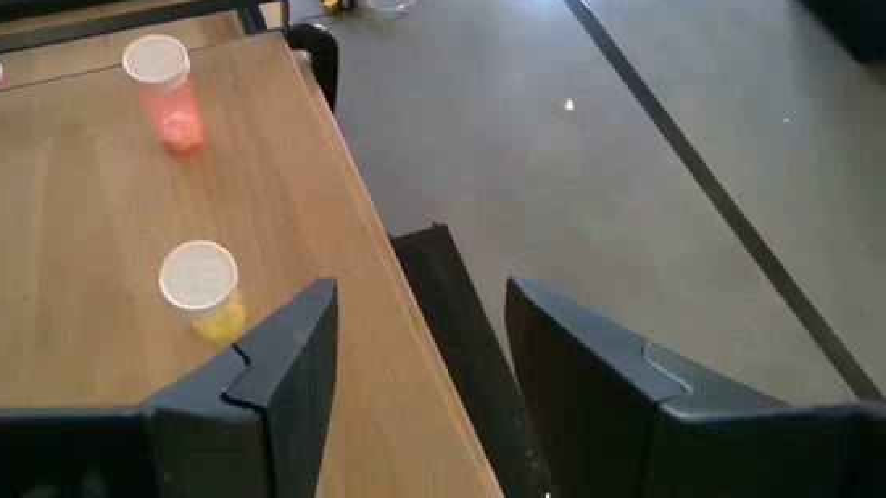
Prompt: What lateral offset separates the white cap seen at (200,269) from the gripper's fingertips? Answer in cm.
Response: 7.5 left

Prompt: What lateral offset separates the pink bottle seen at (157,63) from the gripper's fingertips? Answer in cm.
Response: 10.6 left

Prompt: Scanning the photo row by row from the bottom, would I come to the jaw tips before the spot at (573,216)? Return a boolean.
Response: True

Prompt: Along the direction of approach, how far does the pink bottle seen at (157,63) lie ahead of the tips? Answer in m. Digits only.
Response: 0.132

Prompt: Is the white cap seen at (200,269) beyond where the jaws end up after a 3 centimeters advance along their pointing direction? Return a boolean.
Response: True

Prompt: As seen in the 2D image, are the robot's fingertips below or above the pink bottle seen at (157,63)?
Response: Below

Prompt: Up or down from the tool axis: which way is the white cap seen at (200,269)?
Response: down

